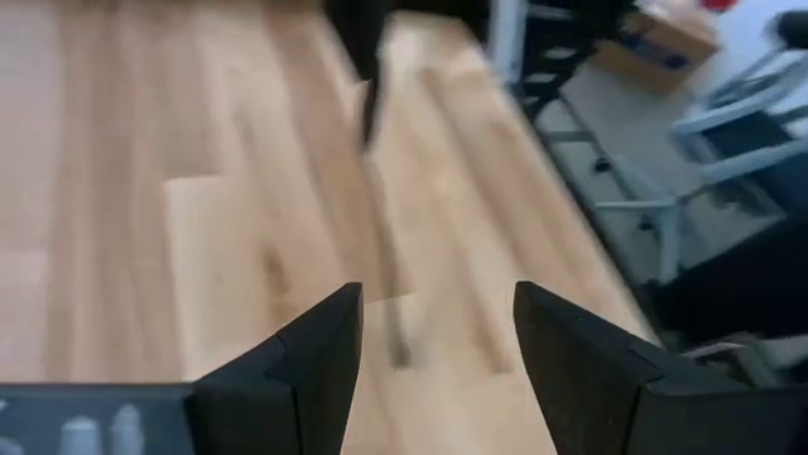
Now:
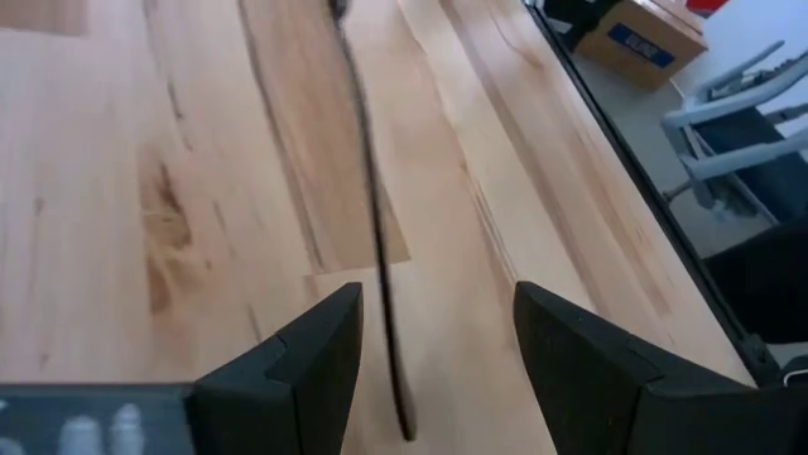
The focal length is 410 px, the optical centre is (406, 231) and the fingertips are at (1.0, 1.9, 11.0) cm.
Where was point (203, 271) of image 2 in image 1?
[294, 310]
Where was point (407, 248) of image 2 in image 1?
[410, 285]
